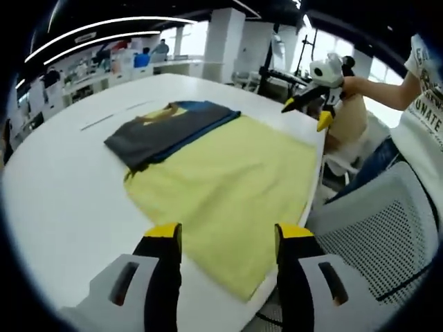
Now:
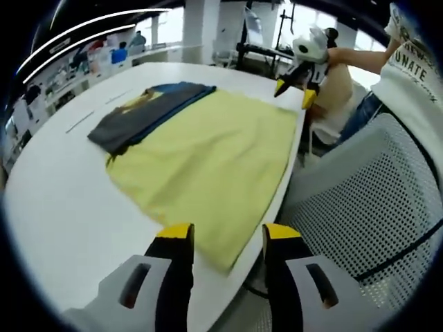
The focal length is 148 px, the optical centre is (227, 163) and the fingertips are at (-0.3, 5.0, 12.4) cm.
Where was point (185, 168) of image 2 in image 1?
[210, 198]
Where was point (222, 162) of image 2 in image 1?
[247, 196]
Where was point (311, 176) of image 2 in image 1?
[327, 215]
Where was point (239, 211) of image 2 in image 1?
[261, 247]
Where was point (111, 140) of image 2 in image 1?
[132, 152]
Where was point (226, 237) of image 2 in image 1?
[247, 270]
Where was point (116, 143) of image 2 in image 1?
[137, 158]
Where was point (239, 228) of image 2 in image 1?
[259, 262]
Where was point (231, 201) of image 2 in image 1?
[254, 236]
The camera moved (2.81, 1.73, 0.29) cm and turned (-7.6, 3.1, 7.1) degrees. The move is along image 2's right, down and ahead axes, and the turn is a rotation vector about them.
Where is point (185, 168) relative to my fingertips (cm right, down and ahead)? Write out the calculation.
Same point in image 1: (210, 198)
Lens distortion: small
Without the rotation = (210, 198) rotated by (7.6, -3.1, -7.1) degrees = (206, 180)
Disparity in x = 206 − 185 = 21 px
Pixels from centre = 206 − 227 = -21 px
Depth = (focal length × move right − pixels from centre × move ahead) / disparity = (148 × 2.81 − (-21) × 0.29) / 21 = (415.88 − (-6.09)) / 21 = 421.97 / 21 = 20.1 cm
Right of the camera ≈ -5.9 cm
Down from the camera ≈ 0.7 cm
Offset = (right, down, depth) − fingertips = (-5.9, 0.7, 20.1) − (-0.3, 5.0, 12.4) = (-5.6, -4.3, 7.7) cm
Between the fingers? no
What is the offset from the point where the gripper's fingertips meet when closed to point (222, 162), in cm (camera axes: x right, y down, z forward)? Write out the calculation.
Same point in image 1: (247, 196)
Lens distortion: small
Without the rotation = (247, 196) rotated by (7.6, -3.1, -7.1) degrees = (241, 174)
Disparity in x = 241 − 222 = 19 px
Pixels from centre = 241 − 227 = 14 px
Depth = (focal length × move right − pixels from centre × move ahead) / disparity = (148 × 2.81 − 14 × 0.29) / 19 = (415.88 − 4.06) / 19 = 411.82 / 19 = 21.7 cm
Right of the camera = (x − centre x) × depth / focal length = (222 − 227) × 21.7 / 148 = -0.7 cm
Down from the camera = (y − centre y) × depth / focal length = (162 − 163) × 21.7 / 148 = -0.1 cm
Offset = (right, down, depth) − fingertips = (-0.7, -0.1, 21.7) − (-0.3, 5.0, 12.4) = (-0.4, -5.1, 9.3) cm
Between the fingers? no
